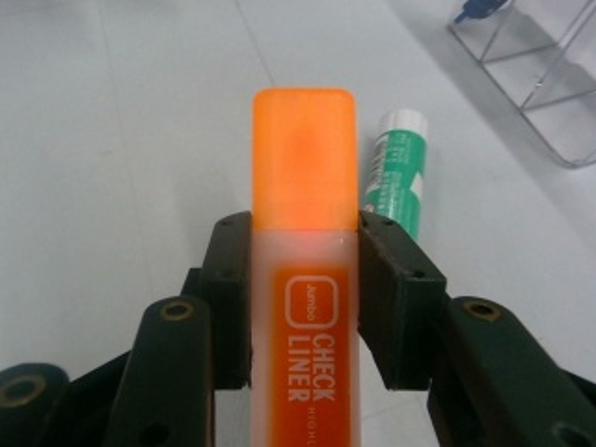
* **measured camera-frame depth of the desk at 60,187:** 7.8 in
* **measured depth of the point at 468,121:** 9.2 in
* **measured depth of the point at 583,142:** 8.9 in
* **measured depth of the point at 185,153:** 8.4 in
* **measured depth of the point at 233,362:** 2.8 in
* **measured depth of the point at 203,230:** 7.6 in
